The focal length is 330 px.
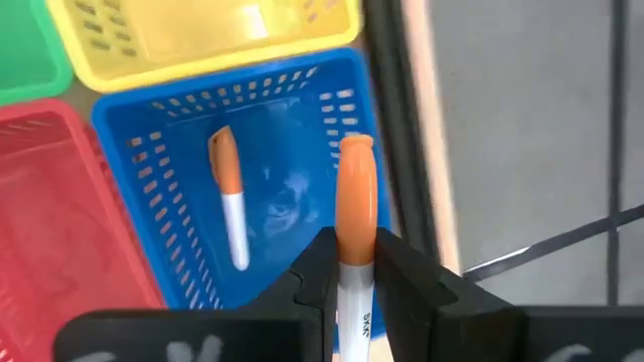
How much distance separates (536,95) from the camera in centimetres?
123.9

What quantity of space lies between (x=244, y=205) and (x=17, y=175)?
11.7 cm

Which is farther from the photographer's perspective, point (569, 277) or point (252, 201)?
point (569, 277)

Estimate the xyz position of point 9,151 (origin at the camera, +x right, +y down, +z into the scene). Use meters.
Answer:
(-0.156, -0.016, 0.161)

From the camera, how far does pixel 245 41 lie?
0.180m

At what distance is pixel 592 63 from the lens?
50.05 inches

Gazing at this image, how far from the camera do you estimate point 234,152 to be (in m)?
0.184

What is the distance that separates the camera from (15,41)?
157 mm

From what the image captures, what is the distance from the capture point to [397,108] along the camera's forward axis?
19.9cm

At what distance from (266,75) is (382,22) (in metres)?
0.088

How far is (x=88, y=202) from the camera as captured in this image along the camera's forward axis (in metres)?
0.180

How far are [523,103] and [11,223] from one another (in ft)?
4.747

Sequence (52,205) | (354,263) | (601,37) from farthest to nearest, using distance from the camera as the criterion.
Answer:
(601,37)
(52,205)
(354,263)

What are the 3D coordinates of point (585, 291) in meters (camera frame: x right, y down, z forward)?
(1.273, 0.527, 1.570)

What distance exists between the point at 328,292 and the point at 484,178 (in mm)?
1355

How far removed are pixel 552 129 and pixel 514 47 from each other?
14.92 inches

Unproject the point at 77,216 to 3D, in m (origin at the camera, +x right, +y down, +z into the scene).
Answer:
(-0.137, 0.019, 0.181)

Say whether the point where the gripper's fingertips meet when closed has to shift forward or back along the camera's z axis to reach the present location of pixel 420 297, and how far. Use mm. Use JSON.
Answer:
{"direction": "back", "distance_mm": 44}

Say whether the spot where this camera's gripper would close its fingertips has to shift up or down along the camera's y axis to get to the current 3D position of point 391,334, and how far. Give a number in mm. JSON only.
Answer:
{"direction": "down", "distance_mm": 21}

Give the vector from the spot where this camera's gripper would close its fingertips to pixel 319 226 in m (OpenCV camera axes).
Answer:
(-0.013, 0.011, 0.108)

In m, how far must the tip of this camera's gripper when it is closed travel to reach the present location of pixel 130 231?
0.098

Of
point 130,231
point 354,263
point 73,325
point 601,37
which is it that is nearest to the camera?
point 73,325

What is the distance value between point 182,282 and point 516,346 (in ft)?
0.518

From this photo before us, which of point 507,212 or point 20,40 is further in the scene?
point 507,212

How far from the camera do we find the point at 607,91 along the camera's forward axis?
132.4 cm

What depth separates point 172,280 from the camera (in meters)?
0.151

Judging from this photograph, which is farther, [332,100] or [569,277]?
[569,277]
